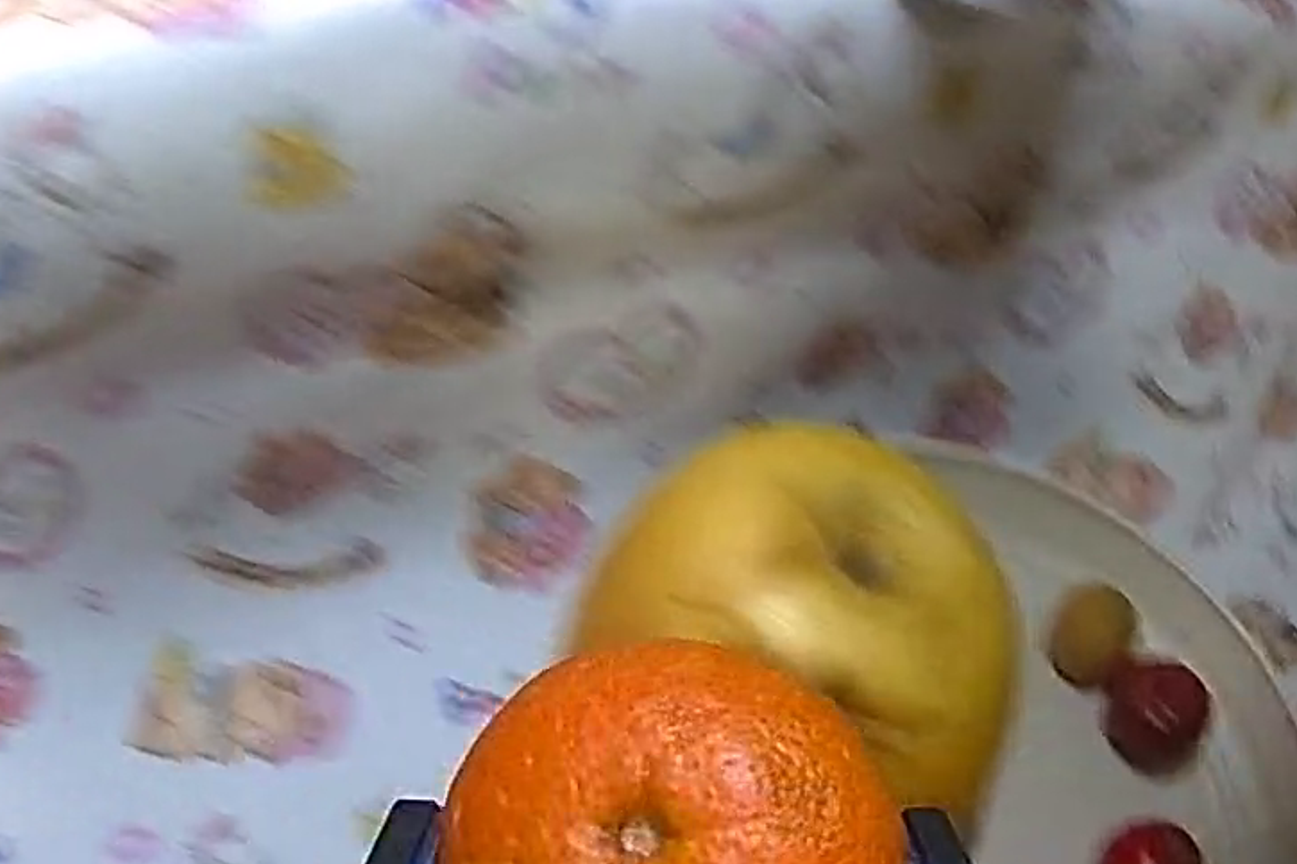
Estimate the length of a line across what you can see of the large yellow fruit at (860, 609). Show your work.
Physical size ≈ 7.2 cm
Edge pixels: (632, 508), (1013, 677)
Size in pixels = √((1013 - 632)² + (677 - 508)²) = 417 px
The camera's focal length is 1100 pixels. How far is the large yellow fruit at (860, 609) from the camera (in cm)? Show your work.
Distance = focal length · physical size / size in pixels = 1100 · 7.2 / 417 = 19.0 cm
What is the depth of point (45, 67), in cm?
12.6
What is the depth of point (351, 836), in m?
0.215
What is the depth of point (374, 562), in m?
0.239
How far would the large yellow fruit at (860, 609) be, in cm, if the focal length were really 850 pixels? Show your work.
Distance = focal length · physical size / size in pixels = 850 · 7.2 / 417 = 14.7 cm
